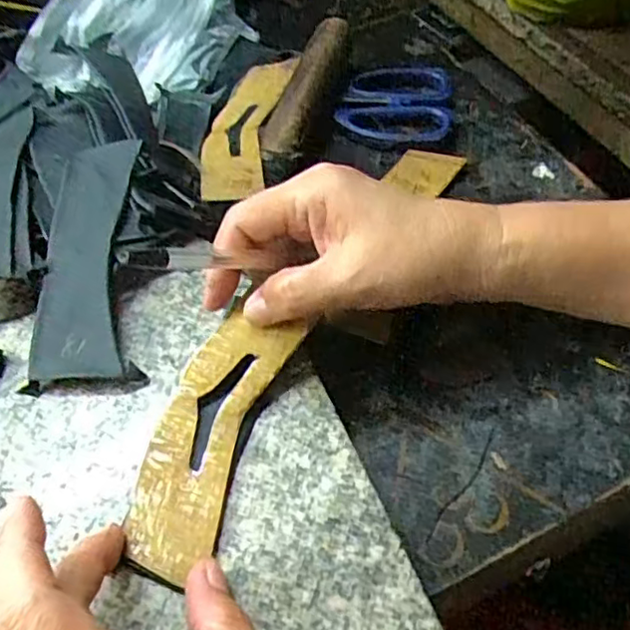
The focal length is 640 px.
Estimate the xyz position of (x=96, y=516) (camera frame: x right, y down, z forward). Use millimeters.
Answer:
(-87, 80, 256)

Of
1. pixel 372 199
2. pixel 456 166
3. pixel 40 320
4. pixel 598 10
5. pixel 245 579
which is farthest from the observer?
pixel 598 10

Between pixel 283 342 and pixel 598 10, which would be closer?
pixel 283 342

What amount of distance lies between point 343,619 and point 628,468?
0.143 m

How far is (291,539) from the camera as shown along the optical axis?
24.9 cm

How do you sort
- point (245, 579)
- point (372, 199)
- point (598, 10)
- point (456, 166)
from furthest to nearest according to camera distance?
point (598, 10)
point (456, 166)
point (372, 199)
point (245, 579)

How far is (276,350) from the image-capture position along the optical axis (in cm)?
29.0

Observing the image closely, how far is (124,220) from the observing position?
330 mm

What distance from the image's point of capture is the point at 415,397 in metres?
0.308

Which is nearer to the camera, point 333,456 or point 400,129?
point 333,456

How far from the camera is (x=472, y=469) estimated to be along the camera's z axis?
0.283 m

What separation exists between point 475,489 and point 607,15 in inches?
38.41

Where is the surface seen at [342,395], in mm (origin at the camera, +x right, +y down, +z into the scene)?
(13, 38, 305)

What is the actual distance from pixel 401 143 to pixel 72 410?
0.262m

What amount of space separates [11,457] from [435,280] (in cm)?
19.5

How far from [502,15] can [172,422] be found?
1054 millimetres

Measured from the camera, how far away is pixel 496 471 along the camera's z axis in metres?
0.282

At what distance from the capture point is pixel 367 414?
302 mm

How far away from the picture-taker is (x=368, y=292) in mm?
269

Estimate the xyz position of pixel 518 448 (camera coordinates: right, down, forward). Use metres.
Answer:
(0.092, 0.060, 0.288)

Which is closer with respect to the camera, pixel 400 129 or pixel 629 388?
pixel 629 388

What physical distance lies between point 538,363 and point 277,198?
151 millimetres

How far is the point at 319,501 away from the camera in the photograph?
0.258 metres
